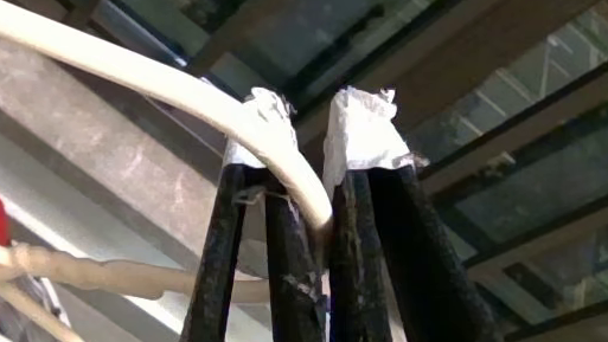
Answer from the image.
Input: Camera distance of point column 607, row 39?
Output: Maybe 67.0 cm.
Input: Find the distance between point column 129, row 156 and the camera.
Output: I'd say 78.9 cm.
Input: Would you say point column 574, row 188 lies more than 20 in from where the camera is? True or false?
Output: true
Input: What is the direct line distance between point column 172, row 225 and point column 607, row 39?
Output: It comes to 45.5 cm.
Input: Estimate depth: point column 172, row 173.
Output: Its depth is about 81.4 cm.
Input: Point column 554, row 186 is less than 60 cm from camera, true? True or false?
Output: false
